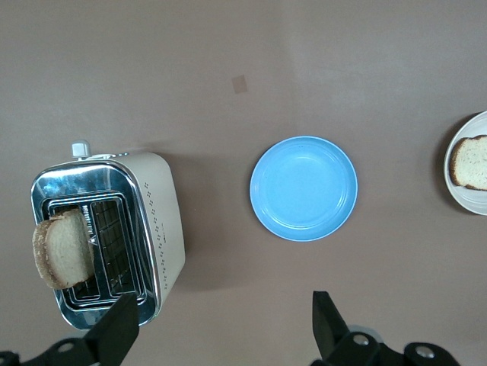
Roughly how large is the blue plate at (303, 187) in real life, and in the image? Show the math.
Actual size ≈ 20.1 cm
Opposite edges: (249, 196), (357, 181)
Size in pixels = √((357 - 249)² + (196 - 181)²) = 109 px
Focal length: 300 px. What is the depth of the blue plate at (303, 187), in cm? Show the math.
Distance from the camera = focal length × actual size / size in pixels = 300 × 20.1 / 109 = 55.3 cm
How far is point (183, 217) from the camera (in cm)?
58.2
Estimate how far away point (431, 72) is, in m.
0.528
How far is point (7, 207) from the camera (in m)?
0.584
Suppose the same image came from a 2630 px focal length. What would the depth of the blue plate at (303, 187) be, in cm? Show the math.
Distance from the camera = focal length × actual size / size in pixels = 2630 × 20.1 / 109 = 485.0 cm
